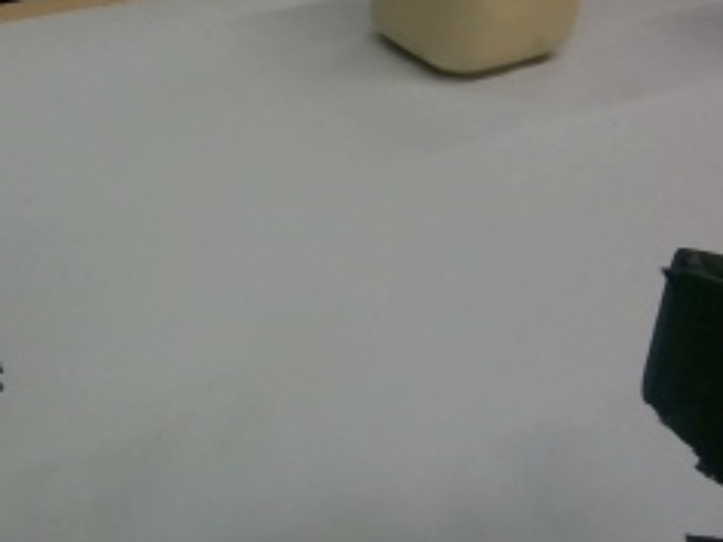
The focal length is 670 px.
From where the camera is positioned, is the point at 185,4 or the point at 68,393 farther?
the point at 185,4

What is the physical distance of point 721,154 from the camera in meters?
0.289

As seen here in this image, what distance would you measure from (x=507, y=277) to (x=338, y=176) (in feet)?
0.257

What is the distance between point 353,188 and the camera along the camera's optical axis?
25.8 cm

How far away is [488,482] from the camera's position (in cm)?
17.0

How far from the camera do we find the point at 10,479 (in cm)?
15.7

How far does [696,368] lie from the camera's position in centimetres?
9.2

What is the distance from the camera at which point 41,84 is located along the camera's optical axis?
31.1 cm

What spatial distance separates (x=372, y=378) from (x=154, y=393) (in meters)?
0.061

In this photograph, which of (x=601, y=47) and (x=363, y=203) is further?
(x=601, y=47)

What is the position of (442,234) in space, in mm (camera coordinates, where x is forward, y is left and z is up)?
(241, -27, 13)

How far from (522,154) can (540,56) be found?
0.321 ft

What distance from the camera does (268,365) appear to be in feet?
0.625

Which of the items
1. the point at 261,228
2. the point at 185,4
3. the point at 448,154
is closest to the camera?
the point at 261,228

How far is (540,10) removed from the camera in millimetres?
319

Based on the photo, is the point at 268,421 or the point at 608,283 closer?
the point at 268,421

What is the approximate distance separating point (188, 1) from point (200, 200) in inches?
8.56

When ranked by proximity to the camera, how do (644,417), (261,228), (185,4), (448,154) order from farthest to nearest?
1. (185,4)
2. (448,154)
3. (261,228)
4. (644,417)

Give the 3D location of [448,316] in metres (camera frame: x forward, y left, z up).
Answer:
(0.210, -0.026, -0.014)

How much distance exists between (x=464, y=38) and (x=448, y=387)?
185 mm

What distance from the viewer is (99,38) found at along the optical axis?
356mm

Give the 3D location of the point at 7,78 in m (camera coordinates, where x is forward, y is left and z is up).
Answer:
(0.315, 0.182, 0.100)

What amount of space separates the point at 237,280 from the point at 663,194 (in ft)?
0.534
